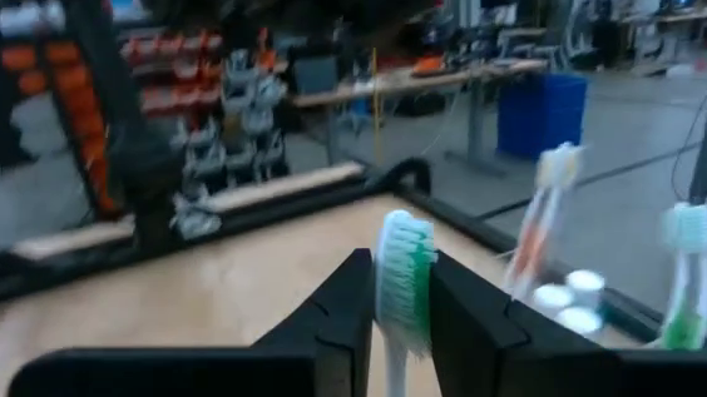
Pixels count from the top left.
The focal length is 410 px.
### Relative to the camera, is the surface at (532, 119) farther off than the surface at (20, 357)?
yep

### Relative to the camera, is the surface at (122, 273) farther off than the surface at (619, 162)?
nope

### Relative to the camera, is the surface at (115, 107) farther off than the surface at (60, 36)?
nope

